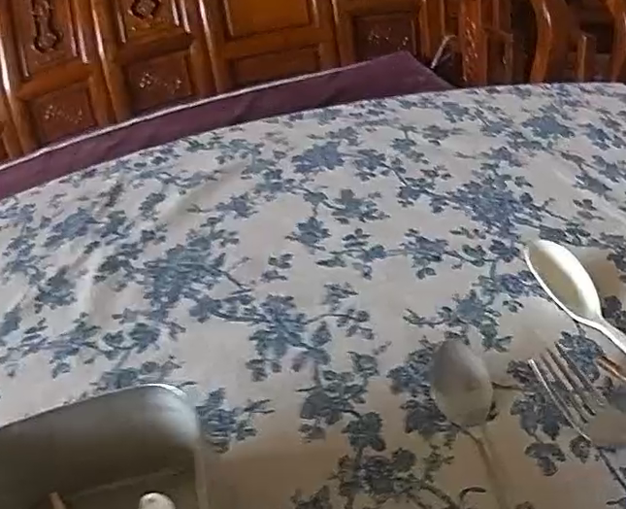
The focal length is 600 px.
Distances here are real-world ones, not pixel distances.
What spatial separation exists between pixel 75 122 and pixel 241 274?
1002 mm

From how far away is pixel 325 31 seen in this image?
1.24 m

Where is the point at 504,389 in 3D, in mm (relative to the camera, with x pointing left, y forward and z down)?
(-93, 274, 64)

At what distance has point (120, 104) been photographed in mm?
1224

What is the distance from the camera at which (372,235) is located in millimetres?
413

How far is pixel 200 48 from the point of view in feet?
3.99

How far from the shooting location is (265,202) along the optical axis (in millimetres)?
484

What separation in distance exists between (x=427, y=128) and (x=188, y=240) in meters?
0.27

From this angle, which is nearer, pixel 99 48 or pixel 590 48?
pixel 590 48

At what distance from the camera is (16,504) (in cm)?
24.0

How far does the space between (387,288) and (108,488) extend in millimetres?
196

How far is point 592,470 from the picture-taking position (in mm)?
225

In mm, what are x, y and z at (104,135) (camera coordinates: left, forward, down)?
(413, 1134, -255)

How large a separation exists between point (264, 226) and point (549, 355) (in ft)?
0.77

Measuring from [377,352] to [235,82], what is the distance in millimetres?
1048

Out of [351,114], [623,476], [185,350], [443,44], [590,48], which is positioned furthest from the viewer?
[443,44]

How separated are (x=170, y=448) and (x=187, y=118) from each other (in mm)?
940

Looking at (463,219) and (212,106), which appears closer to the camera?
(463,219)

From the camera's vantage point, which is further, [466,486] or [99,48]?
[99,48]

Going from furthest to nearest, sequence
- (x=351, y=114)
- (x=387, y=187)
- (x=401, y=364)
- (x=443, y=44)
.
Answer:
(x=443, y=44) > (x=351, y=114) > (x=387, y=187) > (x=401, y=364)

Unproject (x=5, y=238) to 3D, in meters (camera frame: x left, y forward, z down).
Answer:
(0.302, 0.538, -0.034)

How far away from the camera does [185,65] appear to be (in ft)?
4.01

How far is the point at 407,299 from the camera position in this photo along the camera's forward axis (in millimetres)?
345
